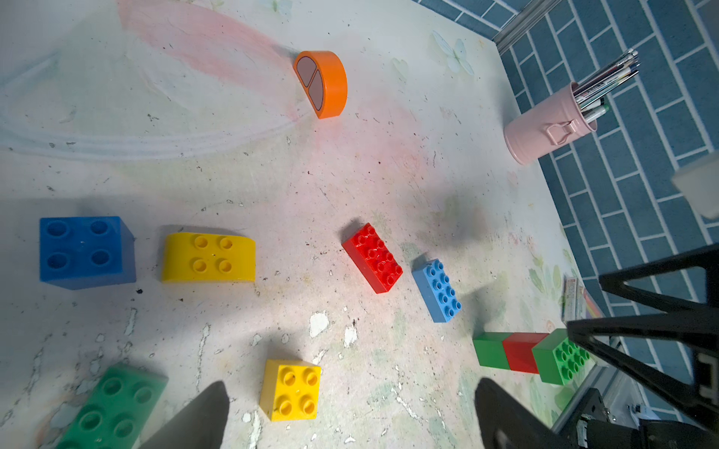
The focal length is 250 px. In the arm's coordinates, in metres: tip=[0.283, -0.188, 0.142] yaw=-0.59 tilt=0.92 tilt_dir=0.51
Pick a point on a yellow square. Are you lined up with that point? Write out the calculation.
Yellow square: pixel (291, 388)
Where the gripper would land, going straight down: (270, 356)
Error right in the image ≈ 0.009 m
Error up in the image ≈ -0.017 m
Image right, in the arm's axes = (cos(yaw), sin(yaw)) = (cos(-0.59), sin(-0.59)) = (0.831, -0.556)
Image up, in the arm's axes = (-sin(yaw), cos(yaw)) = (0.556, 0.831)
Move = error right × image right + error up × image up = 0.009 × (0.831, -0.556) + (-0.017) × (0.556, 0.831) = (-0.002, -0.019) m
Target = tip + move = (0.283, -0.188) + (-0.002, -0.019) = (0.281, -0.207) m
Distance to move = √((-0.002)² + (-0.019)²) = 0.019 m
Lined up (within 0.02 m)? 0.019 < 0.02, so yes
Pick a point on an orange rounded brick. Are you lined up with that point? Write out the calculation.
Orange rounded brick: pixel (322, 83)
Where the gripper would land, going straight down: (270, 356)
Error right in the image ≈ 0.024 m
Error up in the image ≈ 0.247 m
Image right, in the arm's axes = (cos(yaw), sin(yaw)) = (cos(-0.59), sin(-0.59)) = (0.831, -0.556)
Image up, in the arm's axes = (-sin(yaw), cos(yaw)) = (0.556, 0.831)
Move = error right × image right + error up × image up = 0.024 × (0.831, -0.556) + 0.247 × (0.556, 0.831) = (0.157, 0.192) m
Target = tip + move = (0.283, -0.188) + (0.157, 0.192) = (0.440, 0.004) m
Distance to move = √(0.157² + 0.192²) = 0.248 m
Lined up (within 0.02 m)? 0.248 ≥ 0.02, so no
